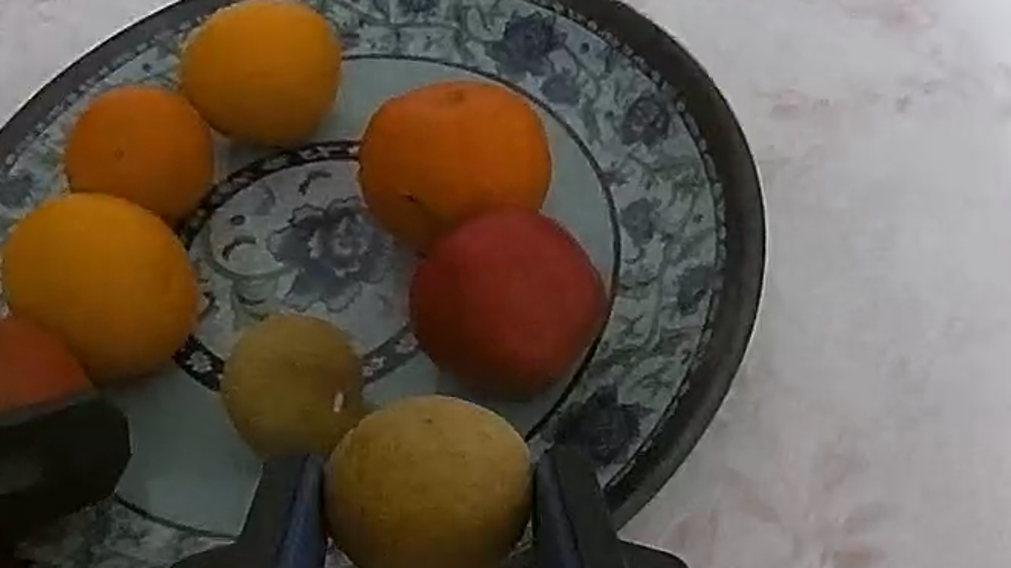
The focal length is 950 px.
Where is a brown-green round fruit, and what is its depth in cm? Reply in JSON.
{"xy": [428, 492], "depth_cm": 11.0}
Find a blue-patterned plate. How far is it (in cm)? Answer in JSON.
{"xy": [657, 190], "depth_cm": 18.0}
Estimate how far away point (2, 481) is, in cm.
11.8
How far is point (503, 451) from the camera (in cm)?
11.4
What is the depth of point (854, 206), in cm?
18.0
